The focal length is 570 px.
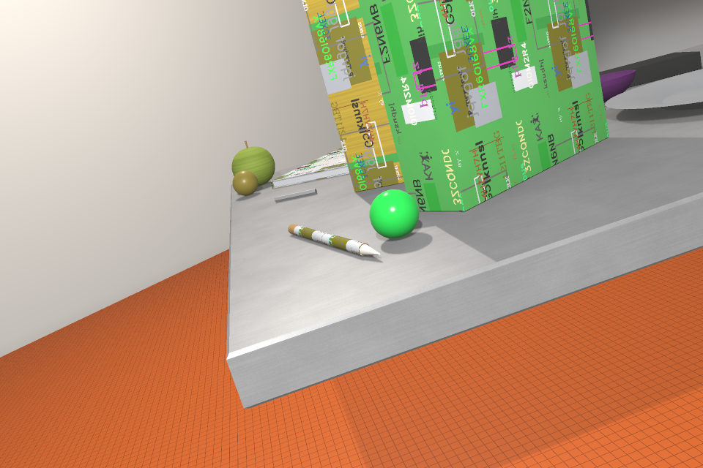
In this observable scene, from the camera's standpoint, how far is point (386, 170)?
55.0cm

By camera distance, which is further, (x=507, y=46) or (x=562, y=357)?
(x=562, y=357)

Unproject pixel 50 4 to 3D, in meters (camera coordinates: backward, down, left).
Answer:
(-3.084, -1.248, 1.635)

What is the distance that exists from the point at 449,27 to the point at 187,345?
2.164 meters

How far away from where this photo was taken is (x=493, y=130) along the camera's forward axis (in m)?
0.401

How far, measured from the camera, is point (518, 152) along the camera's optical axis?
418mm

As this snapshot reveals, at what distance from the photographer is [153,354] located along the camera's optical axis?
2.325 m

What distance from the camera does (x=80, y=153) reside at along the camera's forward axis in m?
3.179

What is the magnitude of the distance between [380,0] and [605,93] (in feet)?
1.357

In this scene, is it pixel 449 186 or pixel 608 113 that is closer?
pixel 449 186

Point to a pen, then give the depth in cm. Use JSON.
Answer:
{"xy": [333, 240], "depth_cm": 38.2}

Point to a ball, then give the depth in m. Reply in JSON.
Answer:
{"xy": [245, 183], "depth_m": 0.746}

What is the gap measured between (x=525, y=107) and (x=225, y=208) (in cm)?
357.0

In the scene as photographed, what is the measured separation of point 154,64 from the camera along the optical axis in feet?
11.512

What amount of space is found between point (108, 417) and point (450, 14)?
1.892m

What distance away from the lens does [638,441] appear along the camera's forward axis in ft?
3.700

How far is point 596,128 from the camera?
0.480 metres

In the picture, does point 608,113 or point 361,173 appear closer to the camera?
point 361,173

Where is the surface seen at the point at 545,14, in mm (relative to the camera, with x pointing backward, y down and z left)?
(-432, -168, -148)
